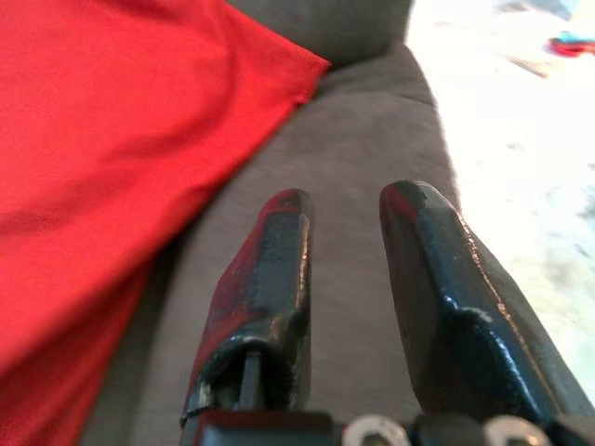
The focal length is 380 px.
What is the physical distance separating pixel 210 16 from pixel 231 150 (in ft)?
0.468

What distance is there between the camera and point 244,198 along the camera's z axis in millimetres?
309

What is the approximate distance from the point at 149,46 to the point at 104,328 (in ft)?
0.840

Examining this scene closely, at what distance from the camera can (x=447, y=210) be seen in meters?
0.073

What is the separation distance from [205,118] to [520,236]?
94.3 cm

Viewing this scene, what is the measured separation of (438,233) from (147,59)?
35.7 cm

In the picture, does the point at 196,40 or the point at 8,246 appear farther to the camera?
the point at 196,40

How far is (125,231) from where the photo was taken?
0.270 m

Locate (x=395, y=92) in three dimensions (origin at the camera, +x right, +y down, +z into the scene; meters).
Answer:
(0.108, -0.136, 0.409)

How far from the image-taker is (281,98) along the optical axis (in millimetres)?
388

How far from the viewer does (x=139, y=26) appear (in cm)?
36.2

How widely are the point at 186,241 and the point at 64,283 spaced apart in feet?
0.299

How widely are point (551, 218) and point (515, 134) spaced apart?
38.7cm

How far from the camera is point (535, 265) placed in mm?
929

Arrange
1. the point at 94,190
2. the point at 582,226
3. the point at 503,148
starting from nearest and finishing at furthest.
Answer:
the point at 94,190, the point at 582,226, the point at 503,148

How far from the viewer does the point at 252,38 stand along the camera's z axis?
37.7 centimetres

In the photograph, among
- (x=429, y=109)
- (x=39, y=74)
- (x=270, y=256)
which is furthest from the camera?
(x=429, y=109)

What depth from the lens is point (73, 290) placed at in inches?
9.42

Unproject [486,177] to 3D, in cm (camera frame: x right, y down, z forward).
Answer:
(57.6, -11.7, 113.1)

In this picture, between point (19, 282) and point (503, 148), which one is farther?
point (503, 148)

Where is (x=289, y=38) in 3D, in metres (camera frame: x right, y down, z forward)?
(-0.008, -0.190, 0.399)

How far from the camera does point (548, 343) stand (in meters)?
0.062

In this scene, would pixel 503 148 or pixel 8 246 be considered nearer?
pixel 8 246
